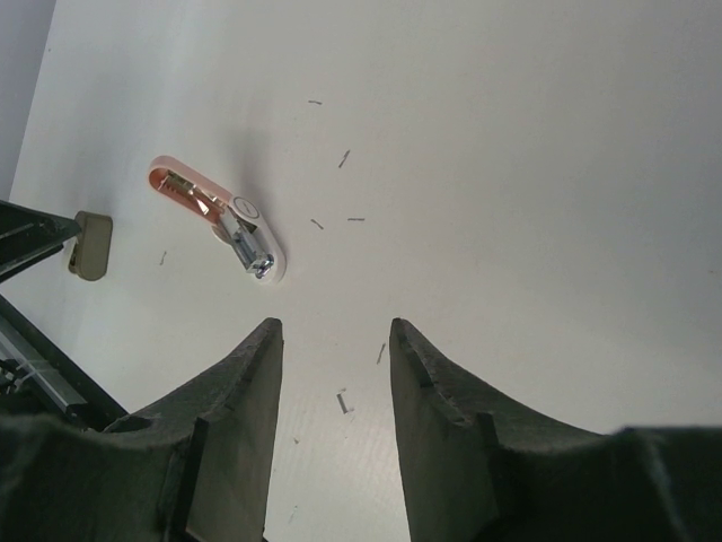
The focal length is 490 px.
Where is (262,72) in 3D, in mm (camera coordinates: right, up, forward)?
(-74, 148, 359)

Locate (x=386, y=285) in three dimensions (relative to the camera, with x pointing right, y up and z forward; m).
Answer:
(0.014, -0.008, 0.276)

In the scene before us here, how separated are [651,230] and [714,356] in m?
0.054

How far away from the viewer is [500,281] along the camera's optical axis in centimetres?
23.9

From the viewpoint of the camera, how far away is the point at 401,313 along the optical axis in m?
0.268

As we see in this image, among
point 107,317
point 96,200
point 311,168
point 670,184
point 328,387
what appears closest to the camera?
point 670,184

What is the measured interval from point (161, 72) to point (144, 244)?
0.162 meters

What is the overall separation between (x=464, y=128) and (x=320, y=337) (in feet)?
0.480

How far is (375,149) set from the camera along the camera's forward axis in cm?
29.1

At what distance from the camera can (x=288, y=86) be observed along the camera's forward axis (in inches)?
13.43

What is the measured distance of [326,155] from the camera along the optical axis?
0.313 meters

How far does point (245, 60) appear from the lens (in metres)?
0.373

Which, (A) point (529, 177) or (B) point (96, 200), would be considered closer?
(A) point (529, 177)

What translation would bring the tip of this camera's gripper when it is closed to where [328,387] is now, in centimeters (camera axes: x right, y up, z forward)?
(-1.2, -5.3, 14.2)

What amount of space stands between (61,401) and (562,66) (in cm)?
52.3

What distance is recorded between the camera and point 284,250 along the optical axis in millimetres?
326

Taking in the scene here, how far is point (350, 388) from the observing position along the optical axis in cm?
28.2

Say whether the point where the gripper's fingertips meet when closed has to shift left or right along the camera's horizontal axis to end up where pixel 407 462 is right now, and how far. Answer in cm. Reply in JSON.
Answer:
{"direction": "right", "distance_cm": 1.8}

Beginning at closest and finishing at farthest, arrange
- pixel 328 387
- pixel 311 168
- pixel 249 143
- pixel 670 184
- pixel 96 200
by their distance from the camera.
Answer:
1. pixel 670 184
2. pixel 328 387
3. pixel 311 168
4. pixel 249 143
5. pixel 96 200

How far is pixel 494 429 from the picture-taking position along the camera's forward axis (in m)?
0.069

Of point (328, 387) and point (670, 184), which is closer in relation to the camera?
point (670, 184)

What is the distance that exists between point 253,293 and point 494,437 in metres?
0.289

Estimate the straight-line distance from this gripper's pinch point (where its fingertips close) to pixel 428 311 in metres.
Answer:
0.118

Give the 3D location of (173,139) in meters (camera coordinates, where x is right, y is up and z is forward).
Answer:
(-0.166, 0.116, 0.419)

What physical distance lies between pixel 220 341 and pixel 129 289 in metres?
0.139

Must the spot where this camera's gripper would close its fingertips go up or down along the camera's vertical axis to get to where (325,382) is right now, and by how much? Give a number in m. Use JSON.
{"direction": "down", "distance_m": 0.050}

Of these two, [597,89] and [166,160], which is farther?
[166,160]
